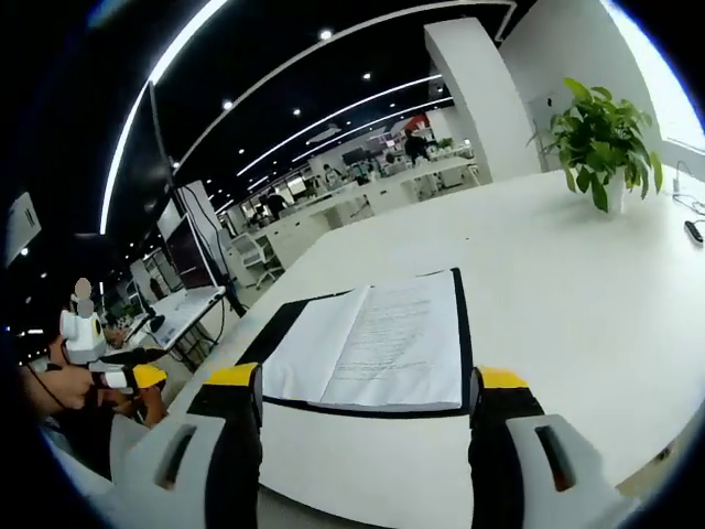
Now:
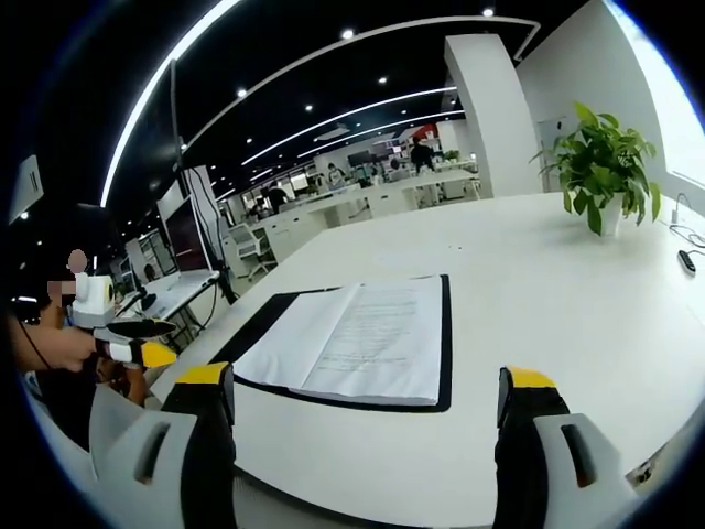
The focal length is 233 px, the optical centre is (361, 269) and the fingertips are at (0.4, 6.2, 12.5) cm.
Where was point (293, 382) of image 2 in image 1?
[312, 395]
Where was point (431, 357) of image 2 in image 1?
[450, 358]
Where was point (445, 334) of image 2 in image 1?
[463, 332]
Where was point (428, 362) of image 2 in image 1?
[448, 363]
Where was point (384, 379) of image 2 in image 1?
[405, 386]
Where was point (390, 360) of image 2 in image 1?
[409, 365]
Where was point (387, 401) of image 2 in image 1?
[409, 408]
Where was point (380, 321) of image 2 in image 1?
[394, 323]
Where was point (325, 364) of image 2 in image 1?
[342, 374]
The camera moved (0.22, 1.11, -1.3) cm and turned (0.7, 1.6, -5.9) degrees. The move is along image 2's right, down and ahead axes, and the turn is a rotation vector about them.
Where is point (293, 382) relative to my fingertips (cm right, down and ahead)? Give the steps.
Match in image 1: (312, 395)
Lens distortion: too large to triangulate
Estimated depth ≈ 30.7 cm
Right of the camera ≈ -10.2 cm
Down from the camera ≈ 17.0 cm
Offset = (right, down, depth) − fingertips = (-10.2, 17.0, 30.7) − (0.4, 6.2, 12.5) = (-10.6, 10.8, 18.2) cm
Between the fingers? no
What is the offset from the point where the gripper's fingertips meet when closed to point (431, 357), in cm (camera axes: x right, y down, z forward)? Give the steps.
Match in image 1: (450, 358)
Lens distortion: too large to triangulate
Estimated depth ≈ 28.0 cm
Right of the camera ≈ 9.1 cm
Down from the camera ≈ 11.6 cm
Offset = (right, down, depth) − fingertips = (9.1, 11.6, 28.0) − (0.4, 6.2, 12.5) = (8.7, 5.4, 15.5) cm
Between the fingers? no
